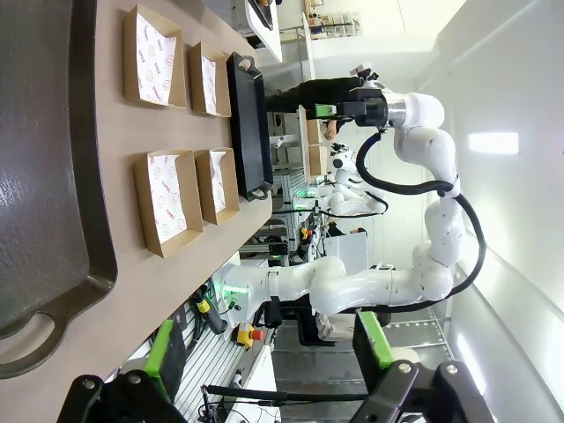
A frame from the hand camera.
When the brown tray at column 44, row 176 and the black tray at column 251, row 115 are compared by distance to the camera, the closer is the brown tray.
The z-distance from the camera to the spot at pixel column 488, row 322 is 290 cm.
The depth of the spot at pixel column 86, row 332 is 30 cm.
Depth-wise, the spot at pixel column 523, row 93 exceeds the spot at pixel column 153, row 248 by 153 cm.
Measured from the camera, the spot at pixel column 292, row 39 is 361 cm away.
